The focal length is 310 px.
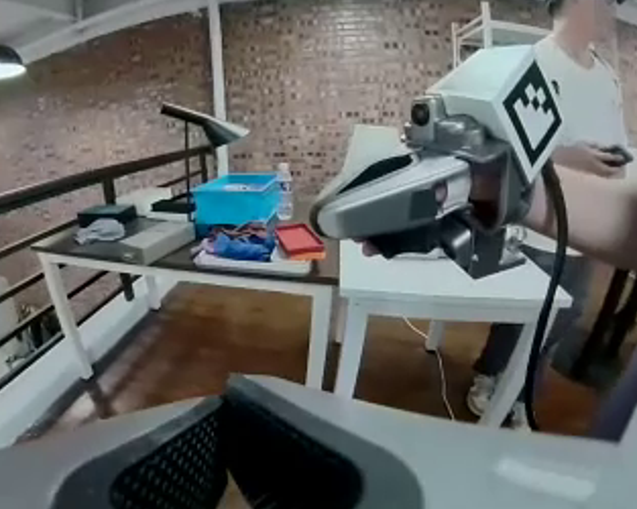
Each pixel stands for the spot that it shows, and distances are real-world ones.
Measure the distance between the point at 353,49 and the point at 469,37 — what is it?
3.566 ft

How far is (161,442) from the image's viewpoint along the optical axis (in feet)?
0.217

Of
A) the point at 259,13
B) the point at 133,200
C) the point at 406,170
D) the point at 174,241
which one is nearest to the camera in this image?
the point at 406,170

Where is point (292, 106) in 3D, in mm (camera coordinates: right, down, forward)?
(-208, -1506, 2982)

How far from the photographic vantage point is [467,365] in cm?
172.9

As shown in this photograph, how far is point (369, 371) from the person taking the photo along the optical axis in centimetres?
166.2

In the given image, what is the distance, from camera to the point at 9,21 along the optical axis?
1.937 m

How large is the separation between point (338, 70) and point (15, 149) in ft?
15.445

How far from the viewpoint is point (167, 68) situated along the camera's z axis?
2851 millimetres

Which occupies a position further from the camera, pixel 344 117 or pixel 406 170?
pixel 344 117

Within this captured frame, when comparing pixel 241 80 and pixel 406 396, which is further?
pixel 241 80

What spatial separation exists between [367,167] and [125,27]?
13.715 feet

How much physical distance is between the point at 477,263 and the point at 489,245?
0.017 metres

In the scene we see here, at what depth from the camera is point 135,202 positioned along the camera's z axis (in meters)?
1.256

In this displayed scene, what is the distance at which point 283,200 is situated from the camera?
50.48 inches

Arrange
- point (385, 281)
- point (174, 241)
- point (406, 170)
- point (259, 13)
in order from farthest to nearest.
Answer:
1. point (259, 13)
2. point (174, 241)
3. point (385, 281)
4. point (406, 170)

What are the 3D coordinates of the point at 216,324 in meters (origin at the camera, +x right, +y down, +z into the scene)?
(-0.630, 0.462, 1.875)

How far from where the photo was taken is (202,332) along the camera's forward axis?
70.62 inches

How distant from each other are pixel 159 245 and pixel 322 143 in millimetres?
2504

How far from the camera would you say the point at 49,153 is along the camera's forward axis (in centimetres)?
306.0

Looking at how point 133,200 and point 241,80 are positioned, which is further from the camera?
point 241,80

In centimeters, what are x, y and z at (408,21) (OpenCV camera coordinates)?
(100.0, -216.6, 261.1)

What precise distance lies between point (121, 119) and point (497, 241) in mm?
4070
